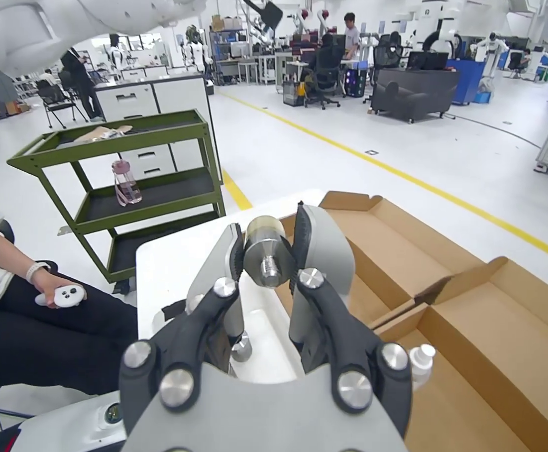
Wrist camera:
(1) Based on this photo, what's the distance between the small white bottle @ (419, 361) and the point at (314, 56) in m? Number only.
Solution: 4.75
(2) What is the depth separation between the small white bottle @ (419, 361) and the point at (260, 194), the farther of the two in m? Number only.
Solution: 1.71
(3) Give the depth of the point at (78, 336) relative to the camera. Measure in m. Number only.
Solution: 0.63
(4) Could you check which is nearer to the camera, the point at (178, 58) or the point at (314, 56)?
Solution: point at (314, 56)
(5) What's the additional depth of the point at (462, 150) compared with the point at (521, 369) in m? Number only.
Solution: 2.06
